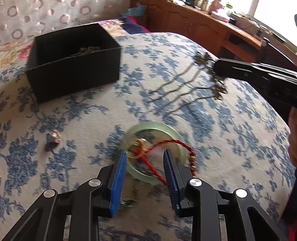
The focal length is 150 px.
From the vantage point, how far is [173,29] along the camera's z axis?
1423 millimetres

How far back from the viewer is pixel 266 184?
150mm

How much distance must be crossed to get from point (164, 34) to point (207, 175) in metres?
0.389

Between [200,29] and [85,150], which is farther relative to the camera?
[200,29]

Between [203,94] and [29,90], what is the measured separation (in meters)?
0.283

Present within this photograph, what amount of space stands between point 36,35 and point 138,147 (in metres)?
2.100

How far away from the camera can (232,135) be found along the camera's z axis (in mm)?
194

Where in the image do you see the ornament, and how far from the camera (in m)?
(205, 58), 0.156 m

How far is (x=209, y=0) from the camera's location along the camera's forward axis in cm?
119.0

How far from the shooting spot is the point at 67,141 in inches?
5.90

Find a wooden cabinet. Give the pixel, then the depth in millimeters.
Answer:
(195, 21), 1172 millimeters

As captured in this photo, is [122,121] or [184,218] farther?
[122,121]

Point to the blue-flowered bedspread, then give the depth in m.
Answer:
(232, 133), 0.197 m

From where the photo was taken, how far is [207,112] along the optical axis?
0.699 ft

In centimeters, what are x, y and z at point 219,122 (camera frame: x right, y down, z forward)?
(10.3, 0.3, 20.6)

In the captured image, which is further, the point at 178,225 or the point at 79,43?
the point at 79,43

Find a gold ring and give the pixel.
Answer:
[138,145]

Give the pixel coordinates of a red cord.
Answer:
(165, 144)

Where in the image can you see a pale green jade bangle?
(145, 127)

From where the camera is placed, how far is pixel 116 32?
1.043 m

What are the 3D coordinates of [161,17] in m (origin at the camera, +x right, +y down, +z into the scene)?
(0.151, -1.173, 1.464)

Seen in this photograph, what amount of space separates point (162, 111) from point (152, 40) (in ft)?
0.759

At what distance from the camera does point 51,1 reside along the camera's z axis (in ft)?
3.643
